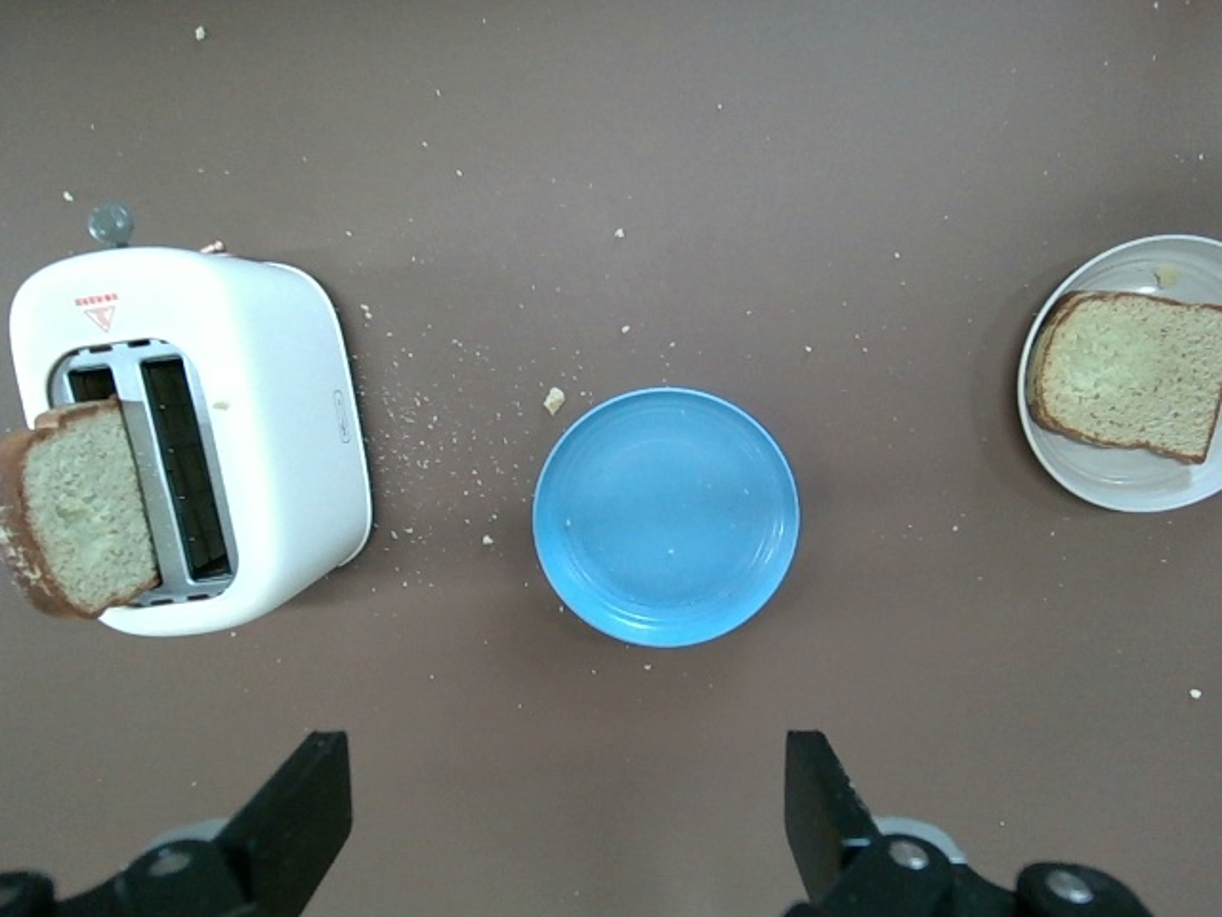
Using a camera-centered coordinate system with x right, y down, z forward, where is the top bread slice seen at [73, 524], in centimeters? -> -27.4, 2.9, 37.0
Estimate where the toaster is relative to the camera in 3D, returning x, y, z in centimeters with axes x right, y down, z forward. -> -21.7, -6.2, 40.1
